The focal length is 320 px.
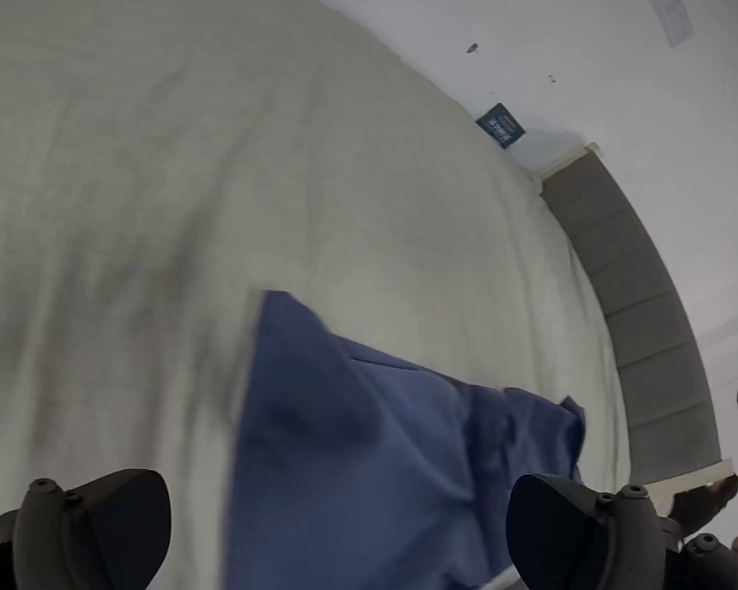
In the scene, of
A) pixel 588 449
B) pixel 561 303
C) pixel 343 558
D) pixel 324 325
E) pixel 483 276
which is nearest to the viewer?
pixel 343 558

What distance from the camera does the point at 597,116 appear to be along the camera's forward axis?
956 millimetres

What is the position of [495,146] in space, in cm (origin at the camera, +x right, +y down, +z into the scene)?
(41.9, -48.9, 95.6)

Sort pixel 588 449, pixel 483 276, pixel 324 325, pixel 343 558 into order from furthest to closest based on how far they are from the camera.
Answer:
pixel 588 449
pixel 483 276
pixel 324 325
pixel 343 558

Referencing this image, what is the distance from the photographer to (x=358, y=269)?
0.245 metres

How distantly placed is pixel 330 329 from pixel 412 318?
0.088m

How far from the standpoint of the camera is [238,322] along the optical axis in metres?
0.163

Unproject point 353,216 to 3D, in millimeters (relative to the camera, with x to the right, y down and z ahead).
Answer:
(-12, -66, 269)

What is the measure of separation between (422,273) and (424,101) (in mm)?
513

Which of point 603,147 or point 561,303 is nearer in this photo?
point 561,303

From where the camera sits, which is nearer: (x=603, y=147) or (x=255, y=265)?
(x=255, y=265)

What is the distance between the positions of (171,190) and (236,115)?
10.3cm

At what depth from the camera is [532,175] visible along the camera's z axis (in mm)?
1184

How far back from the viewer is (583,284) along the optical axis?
2.706 ft

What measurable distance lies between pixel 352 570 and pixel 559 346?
21.07 inches

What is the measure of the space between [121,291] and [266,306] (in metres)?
0.079

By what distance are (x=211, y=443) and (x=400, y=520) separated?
12.7cm

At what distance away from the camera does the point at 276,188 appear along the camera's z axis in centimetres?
22.1

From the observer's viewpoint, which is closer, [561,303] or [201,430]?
[201,430]

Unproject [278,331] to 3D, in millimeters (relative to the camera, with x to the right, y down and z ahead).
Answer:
(-50, 20, 173)

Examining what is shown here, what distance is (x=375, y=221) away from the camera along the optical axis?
0.941 feet

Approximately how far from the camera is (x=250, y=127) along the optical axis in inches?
9.00

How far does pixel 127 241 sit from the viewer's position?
0.135 m
